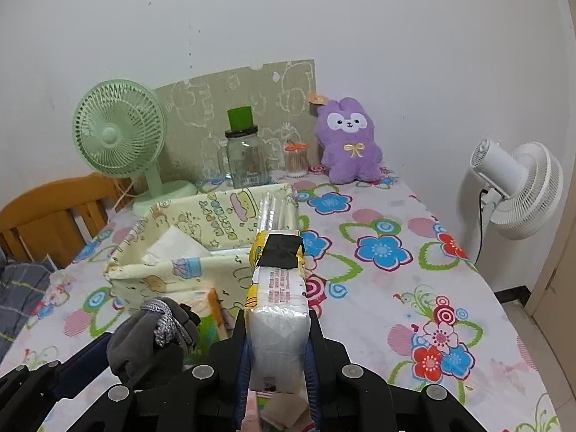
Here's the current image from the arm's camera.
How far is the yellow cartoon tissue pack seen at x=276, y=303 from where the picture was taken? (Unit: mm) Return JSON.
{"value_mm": 93}
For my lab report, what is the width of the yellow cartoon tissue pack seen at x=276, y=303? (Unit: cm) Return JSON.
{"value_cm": 2.1}
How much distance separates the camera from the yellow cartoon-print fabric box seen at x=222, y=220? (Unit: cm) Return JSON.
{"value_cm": 37.3}
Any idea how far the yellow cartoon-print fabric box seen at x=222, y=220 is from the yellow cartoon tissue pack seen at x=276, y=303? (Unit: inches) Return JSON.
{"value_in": 11.6}
